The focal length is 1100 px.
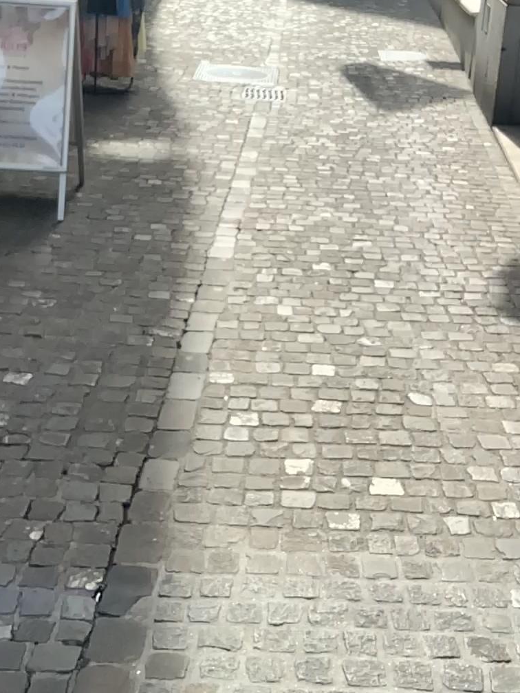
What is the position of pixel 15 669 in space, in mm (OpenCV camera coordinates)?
(-530, 696, 2501)

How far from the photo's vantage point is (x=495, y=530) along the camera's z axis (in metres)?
3.09

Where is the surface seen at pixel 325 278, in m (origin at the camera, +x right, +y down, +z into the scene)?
(0.29, -0.31, 4.93)

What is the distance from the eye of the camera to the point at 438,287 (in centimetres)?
495

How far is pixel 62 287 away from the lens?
15.3ft

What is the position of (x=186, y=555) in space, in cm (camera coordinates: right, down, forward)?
(-19, 54, 294)

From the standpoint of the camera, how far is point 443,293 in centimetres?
490

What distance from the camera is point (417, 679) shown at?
8.23ft

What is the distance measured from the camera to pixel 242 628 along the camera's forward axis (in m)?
2.66

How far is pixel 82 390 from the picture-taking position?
12.5 feet

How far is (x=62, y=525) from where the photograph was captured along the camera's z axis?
120 inches

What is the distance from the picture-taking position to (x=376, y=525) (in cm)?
310

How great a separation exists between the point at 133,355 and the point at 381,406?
945 mm
